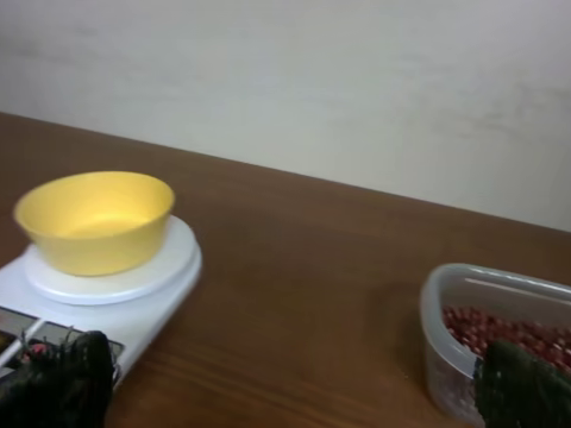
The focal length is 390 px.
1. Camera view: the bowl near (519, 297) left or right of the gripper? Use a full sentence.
The lateral correction needed for the bowl near (519, 297) is to the right.
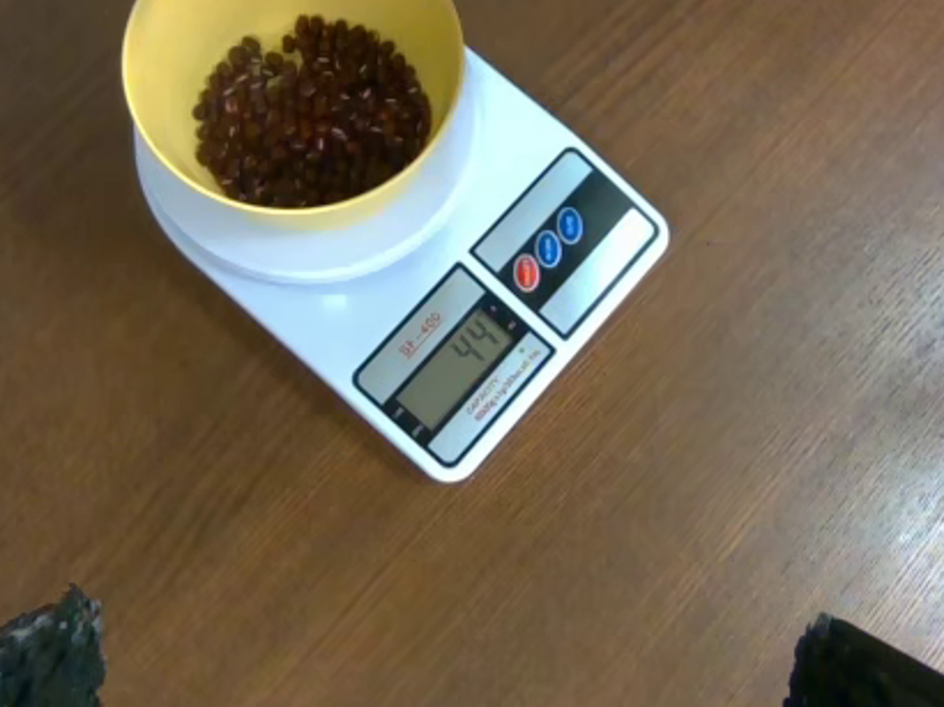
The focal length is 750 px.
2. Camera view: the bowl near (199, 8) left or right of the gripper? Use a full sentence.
The lateral correction needed for the bowl near (199, 8) is to the left.
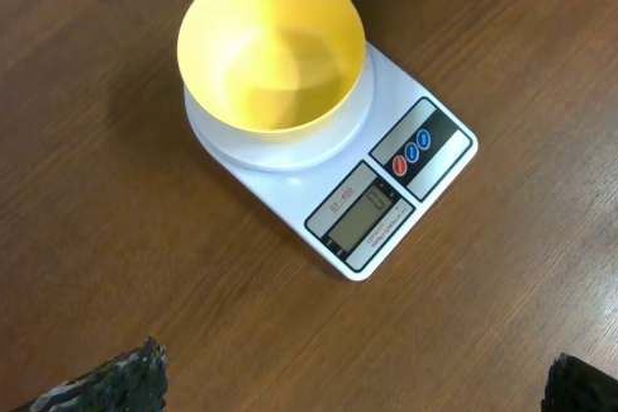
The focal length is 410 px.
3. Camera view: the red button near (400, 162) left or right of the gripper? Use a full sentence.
The lateral correction needed for the red button near (400, 162) is to the right.
